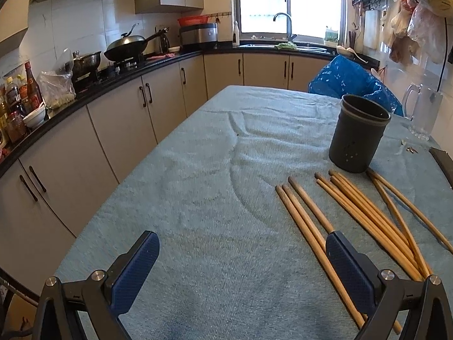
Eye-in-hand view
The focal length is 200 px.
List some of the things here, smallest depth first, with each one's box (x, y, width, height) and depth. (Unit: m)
wooden chopstick: [331, 176, 86, 91], 0.195 m
wooden chopstick: [288, 177, 47, 57], 0.200 m
dark gray cup: [329, 95, 62, 78], 0.222 m
blue plastic bag: [309, 55, 94, 61], 0.709 m
metal cooking pot: [104, 23, 65, 39], 0.887 m
metal faucet: [273, 12, 25, 30], 1.504 m

